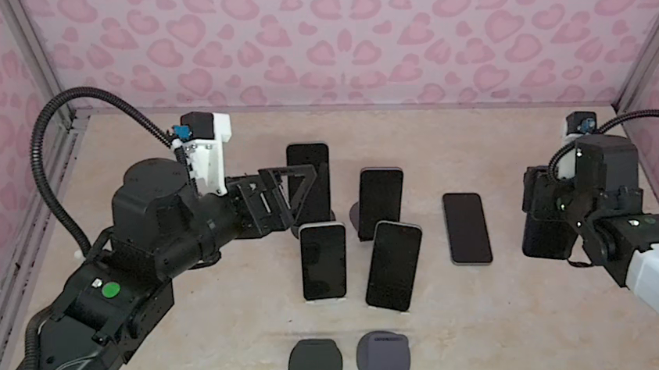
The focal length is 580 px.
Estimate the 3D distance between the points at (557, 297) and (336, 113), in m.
0.55
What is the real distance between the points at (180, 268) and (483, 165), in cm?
73.8
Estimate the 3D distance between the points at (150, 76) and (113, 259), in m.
0.71
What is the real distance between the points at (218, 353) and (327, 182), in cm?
31.8
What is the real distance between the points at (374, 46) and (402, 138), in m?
0.19
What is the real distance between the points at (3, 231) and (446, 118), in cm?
87.8
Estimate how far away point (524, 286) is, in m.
0.97
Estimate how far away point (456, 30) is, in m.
1.12
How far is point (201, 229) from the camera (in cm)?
58.7
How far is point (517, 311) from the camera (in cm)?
95.1
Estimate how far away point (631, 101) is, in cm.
123.3
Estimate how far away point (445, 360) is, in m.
0.90
